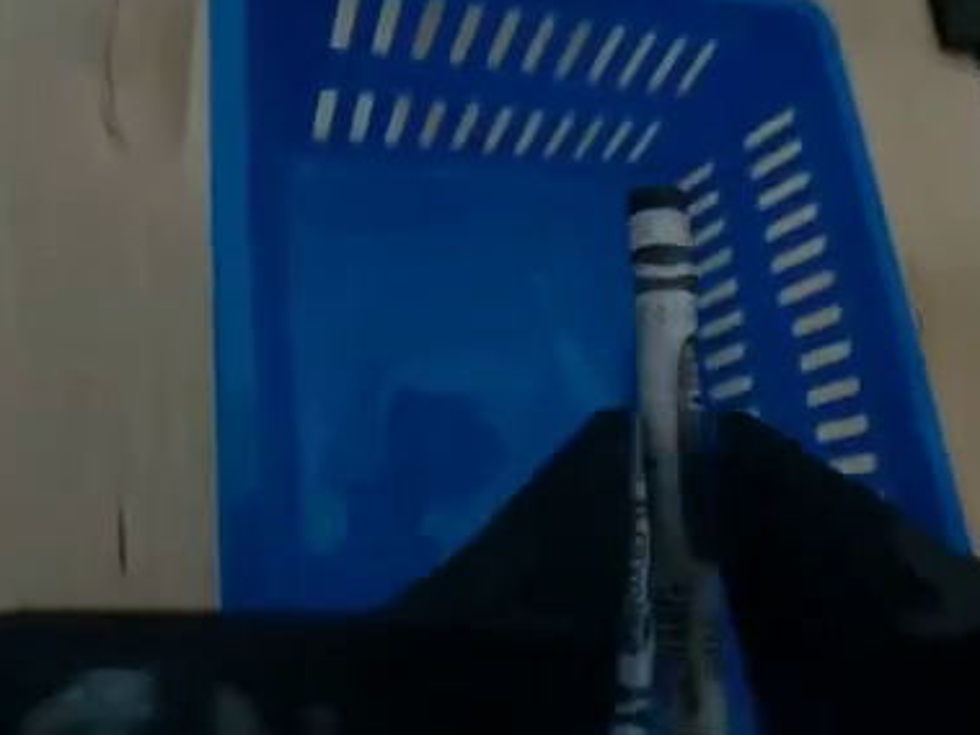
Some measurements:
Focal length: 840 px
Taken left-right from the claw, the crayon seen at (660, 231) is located 2 mm to the left.
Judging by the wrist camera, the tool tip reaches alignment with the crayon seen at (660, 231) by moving up.
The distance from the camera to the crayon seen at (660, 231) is 110 mm.
